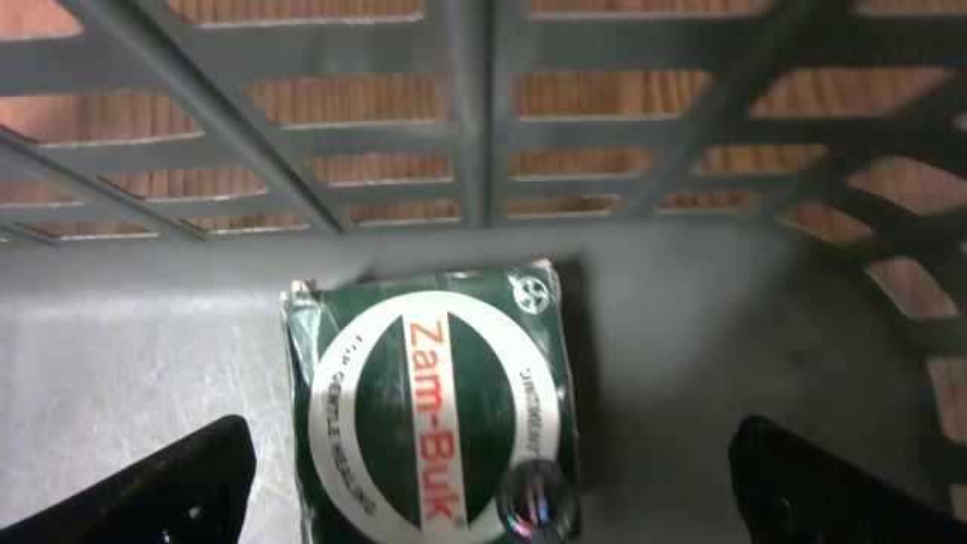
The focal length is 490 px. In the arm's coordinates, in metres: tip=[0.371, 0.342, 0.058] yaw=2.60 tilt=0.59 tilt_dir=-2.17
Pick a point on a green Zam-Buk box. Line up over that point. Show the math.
Green Zam-Buk box: pixel (428, 361)
Going straight down, the gripper lands at: (481, 437)
Gap right in the image ~ -0.012 m
Gap up in the image ~ 0.015 m
Image right, in the arm's axes = (cos(yaw), sin(yaw)) = (cos(2.60), sin(2.60)) = (-0.857, 0.516)
Image up, in the arm's axes = (-sin(yaw), cos(yaw)) = (-0.516, -0.857)
Move = gap right * image right + gap up * image up = -0.012 * (-0.857, 0.516) + 0.015 * (-0.516, -0.857) = (0.003, -0.019) m
Target = tip + move = (0.371, 0.342) + (0.003, -0.019) = (0.374, 0.323) m
Distance to move = sqrt(0.003**2 + (-0.019)**2) = 0.019 m
Lined up already (within 0.02 m)? 0.019 < 0.02, so yes
